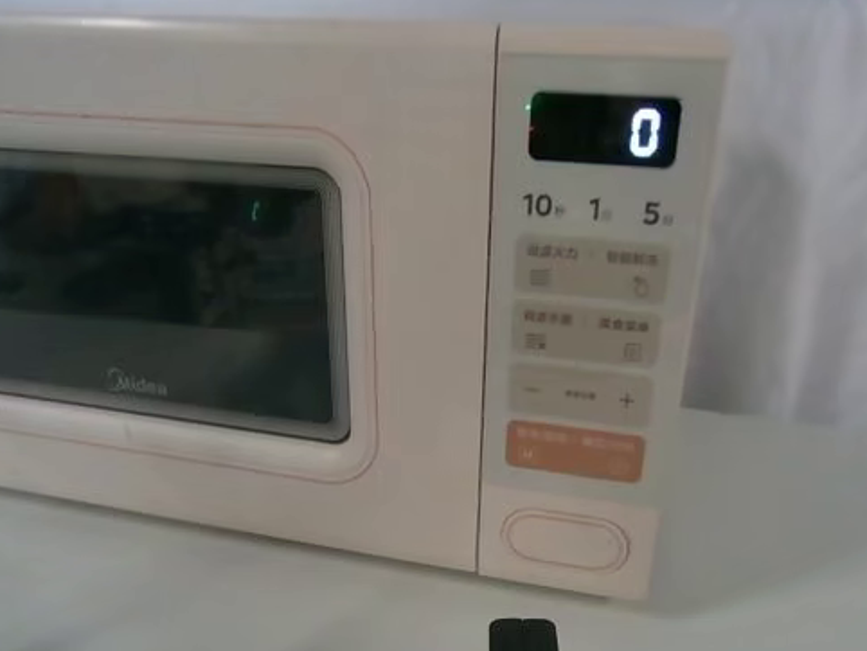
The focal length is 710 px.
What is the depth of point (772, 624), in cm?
33.9
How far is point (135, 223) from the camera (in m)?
0.31
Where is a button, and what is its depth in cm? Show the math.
Location: (542, 536)
Edges: (502, 531), (629, 549)
Span in pixels = √((629 − 502)² + (549 − 531)²) = 128 px
True span ≈ 5.8 cm
Distance = focal length × true span / span in pixels = 710 × 5.8 / 128 = 32.2 cm
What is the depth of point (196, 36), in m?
0.27
